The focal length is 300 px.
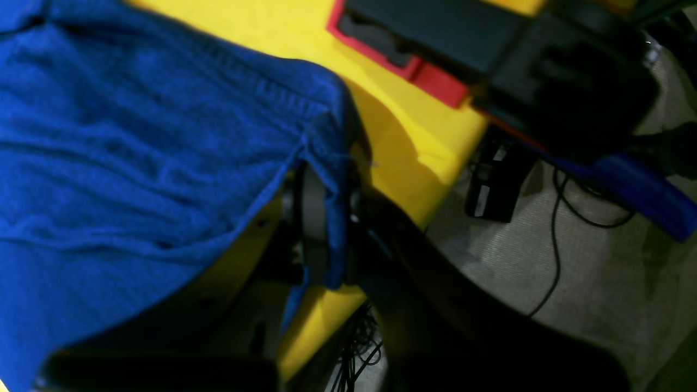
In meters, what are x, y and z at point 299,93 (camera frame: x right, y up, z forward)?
(-0.020, 0.042, 0.123)

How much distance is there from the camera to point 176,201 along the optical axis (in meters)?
0.14

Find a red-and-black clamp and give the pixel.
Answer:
[436,66]

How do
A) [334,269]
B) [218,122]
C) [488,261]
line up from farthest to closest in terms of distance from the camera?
[488,261] > [218,122] > [334,269]

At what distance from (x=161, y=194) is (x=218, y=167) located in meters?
0.03

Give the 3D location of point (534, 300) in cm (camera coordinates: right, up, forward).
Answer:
(46.1, -25.7, 73.6)

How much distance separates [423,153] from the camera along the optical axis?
123 mm

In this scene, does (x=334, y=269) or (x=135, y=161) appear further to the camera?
(x=135, y=161)

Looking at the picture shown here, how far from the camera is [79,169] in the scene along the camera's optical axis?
155 millimetres

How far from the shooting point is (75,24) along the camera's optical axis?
0.472 feet

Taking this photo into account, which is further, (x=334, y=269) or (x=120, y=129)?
(x=120, y=129)

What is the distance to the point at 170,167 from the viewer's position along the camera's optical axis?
142mm

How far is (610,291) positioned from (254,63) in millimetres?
883

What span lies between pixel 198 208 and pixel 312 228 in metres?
0.07

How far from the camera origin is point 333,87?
0.400 feet

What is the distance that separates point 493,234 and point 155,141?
76.8 cm

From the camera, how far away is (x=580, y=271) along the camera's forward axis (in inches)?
27.07

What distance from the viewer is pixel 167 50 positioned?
138 mm
